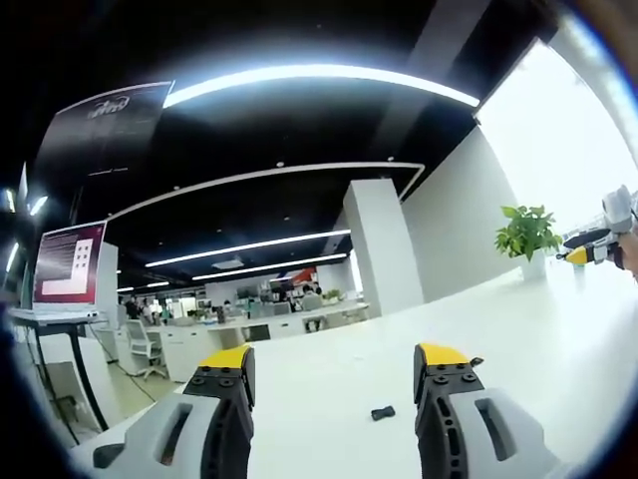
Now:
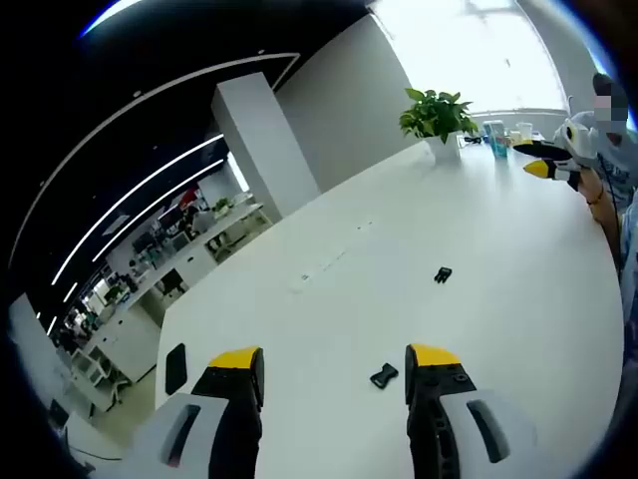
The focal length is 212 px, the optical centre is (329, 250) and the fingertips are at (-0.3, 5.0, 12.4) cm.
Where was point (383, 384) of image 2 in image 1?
[378, 418]
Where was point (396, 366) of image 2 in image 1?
[395, 408]
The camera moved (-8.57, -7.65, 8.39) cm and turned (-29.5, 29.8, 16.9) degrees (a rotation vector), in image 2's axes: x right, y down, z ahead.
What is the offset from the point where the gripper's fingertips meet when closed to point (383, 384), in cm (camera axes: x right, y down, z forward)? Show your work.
In image 1: (378, 418)
Lens distortion: too large to triangulate
Depth ~ 19.3 cm
Right of the camera ~ 5.9 cm
Down from the camera ~ 14.7 cm
From the fingertips = (right, down, depth) - fingertips = (5.9, 14.7, 19.3) - (-0.3, 5.0, 12.4) = (6.2, 9.7, 6.9) cm
Would the fingertips close on that exact spot? no
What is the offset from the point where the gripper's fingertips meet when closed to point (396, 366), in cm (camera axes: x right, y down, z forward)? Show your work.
In image 1: (395, 408)
Lens distortion: too large to triangulate
Depth ~ 20.8 cm
Right of the camera ~ 7.7 cm
Down from the camera ~ 13.3 cm
From the fingertips = (right, down, depth) - fingertips = (7.7, 13.3, 20.8) - (-0.3, 5.0, 12.4) = (8.0, 8.3, 8.4) cm
Would the fingertips close on that exact spot? no
